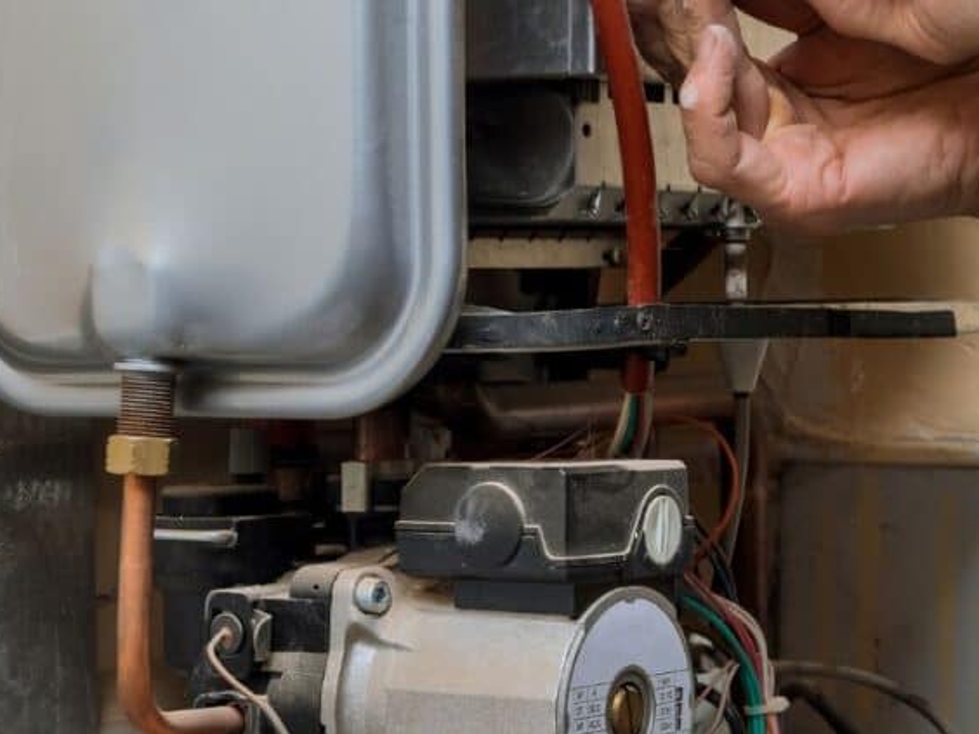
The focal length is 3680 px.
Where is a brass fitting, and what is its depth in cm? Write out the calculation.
Location: (143, 420)
Opposite edges: (137, 476), (150, 363)
Apparent size = sqrt((150 - 137)^2 + (476 - 363)^2) = 114 px
True size ≈ 4.5 cm
Distance = focal length * true size / apparent size = 3680 * 4.5 / 114 = 145.3 cm
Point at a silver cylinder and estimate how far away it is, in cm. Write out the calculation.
Location: (507, 710)
Opposite edges: (327, 696), (688, 727)
Apparent size = sqrt((688 - 327)^2 + (727 - 696)^2) = 362 px
True size ≈ 13.8 cm
Distance = focal length * true size / apparent size = 3680 * 13.8 / 362 = 140.3 cm
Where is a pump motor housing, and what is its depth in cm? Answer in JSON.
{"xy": [457, 679], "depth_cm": 139.7}
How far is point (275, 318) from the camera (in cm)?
141.6
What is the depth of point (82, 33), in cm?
148.1
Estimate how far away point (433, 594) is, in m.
1.445
